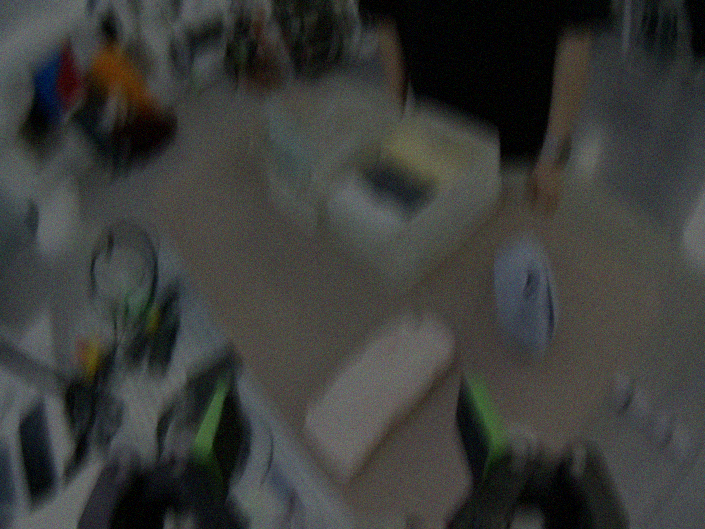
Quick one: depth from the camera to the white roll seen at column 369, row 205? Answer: 0.678 meters
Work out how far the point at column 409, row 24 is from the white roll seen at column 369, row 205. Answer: 0.427 meters
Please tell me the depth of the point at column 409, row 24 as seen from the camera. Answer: 0.733 meters
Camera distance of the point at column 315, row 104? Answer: 0.870 meters
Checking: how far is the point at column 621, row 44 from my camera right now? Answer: 2.314 meters
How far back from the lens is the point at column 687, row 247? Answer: 0.564 meters
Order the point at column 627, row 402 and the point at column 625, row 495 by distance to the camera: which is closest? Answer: the point at column 625, row 495
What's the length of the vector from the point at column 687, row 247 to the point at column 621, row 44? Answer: 2.944 meters
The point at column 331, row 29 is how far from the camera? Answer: 2.848 meters
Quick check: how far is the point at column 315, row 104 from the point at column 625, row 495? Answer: 1.588 meters
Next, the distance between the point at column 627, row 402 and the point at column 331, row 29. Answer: 3.215 meters
